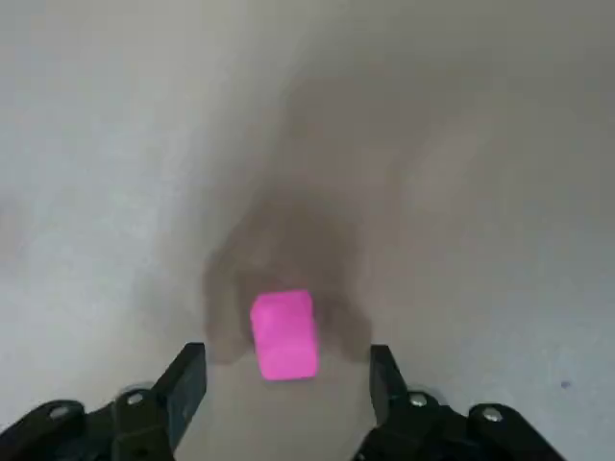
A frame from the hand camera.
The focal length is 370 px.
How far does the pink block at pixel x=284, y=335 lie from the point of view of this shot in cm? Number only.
14.2
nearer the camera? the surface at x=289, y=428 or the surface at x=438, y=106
surface at x=438, y=106
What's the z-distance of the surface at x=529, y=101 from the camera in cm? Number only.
12.8
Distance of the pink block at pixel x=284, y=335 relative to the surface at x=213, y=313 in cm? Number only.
3.3
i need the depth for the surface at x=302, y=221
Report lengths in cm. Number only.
14.3
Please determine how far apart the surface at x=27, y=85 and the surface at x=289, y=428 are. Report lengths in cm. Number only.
17.4
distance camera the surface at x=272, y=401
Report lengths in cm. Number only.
16.3
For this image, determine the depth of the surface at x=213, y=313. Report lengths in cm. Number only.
15.4
